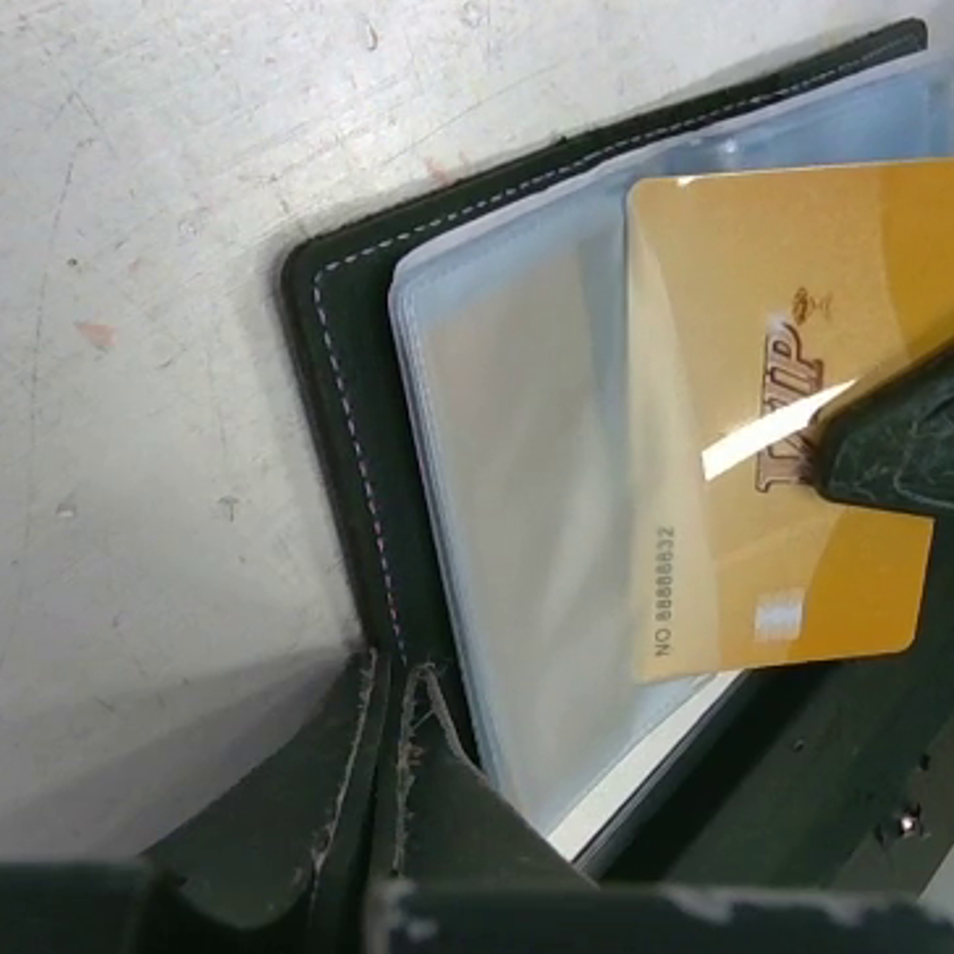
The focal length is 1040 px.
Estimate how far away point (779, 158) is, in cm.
16.9
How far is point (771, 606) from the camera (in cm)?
18.2
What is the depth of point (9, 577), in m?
0.114
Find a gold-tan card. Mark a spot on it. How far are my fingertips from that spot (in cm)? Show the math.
Where the fingertips would meet: pixel (389, 686), depth ≈ 14.9 cm
Gold-tan card: pixel (782, 286), depth ≈ 15.7 cm
Ahead = object depth - fingertip depth = 15.7 - 14.9 = 0.8 cm
Right of the fingertips ≈ 6.0 cm
Down from the fingertips ≈ -6.0 cm
Distance = √(ahead² + right² + down²) = √(0.8² + 6.0² + (-6.0)²) = 8.5 cm
